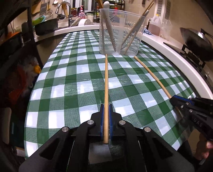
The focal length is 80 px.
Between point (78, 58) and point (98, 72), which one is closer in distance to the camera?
point (98, 72)

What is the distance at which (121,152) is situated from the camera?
8.3 cm

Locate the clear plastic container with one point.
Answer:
[119,33]

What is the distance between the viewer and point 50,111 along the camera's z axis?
11.4 centimetres

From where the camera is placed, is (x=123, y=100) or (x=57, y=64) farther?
(x=57, y=64)

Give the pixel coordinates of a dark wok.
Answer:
(195,39)

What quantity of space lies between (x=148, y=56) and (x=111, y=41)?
0.167 m

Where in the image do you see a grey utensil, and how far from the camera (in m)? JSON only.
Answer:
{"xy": [110, 29], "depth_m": 0.198}

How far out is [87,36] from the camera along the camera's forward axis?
0.420m

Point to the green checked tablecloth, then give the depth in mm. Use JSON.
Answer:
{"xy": [74, 82], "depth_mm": 165}

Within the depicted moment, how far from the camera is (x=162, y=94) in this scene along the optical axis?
0.520ft

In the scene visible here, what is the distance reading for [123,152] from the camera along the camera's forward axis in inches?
3.26

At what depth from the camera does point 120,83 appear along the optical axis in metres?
0.171

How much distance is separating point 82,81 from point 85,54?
0.125m

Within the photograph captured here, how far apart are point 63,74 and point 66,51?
155mm

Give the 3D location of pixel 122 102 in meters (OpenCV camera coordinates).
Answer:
(0.028, 0.029, 0.141)

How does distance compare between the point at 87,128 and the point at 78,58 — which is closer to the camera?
the point at 87,128

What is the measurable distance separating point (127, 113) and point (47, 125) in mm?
134

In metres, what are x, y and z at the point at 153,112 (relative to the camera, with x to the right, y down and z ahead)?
(0.086, 0.049, 0.126)

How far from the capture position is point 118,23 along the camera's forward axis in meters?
0.185

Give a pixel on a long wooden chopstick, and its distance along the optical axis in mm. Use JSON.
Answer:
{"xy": [106, 84], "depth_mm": 159}

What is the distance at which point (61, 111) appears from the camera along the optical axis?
0.388 ft
